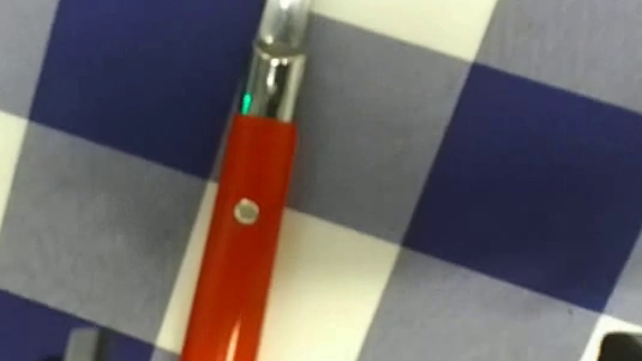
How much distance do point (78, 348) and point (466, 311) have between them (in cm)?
9.5

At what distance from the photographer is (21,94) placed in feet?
0.646

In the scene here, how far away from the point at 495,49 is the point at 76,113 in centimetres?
9.2

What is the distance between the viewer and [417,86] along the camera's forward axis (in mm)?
196

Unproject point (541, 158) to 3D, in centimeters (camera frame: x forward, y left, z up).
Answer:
(19.7, -4.6, 0.4)

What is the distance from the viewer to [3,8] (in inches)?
7.63

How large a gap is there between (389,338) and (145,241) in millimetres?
61

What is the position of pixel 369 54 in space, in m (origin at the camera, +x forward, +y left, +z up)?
(0.195, -0.010, 0.027)

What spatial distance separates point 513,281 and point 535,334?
0.52 inches

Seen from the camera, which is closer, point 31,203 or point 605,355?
point 605,355

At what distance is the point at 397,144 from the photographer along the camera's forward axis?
0.198 metres

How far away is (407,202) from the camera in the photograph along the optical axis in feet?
0.656

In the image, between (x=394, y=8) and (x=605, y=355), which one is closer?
(x=605, y=355)

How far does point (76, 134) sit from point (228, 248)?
4.5 cm

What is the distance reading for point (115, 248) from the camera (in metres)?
0.203

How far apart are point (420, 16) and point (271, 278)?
65 millimetres

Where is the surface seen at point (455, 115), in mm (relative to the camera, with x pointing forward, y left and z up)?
(197, -28, 13)

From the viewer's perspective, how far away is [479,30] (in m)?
0.194

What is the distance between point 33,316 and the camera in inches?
8.09

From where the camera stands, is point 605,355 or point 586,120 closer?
point 605,355

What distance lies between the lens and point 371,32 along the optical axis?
7.66 inches
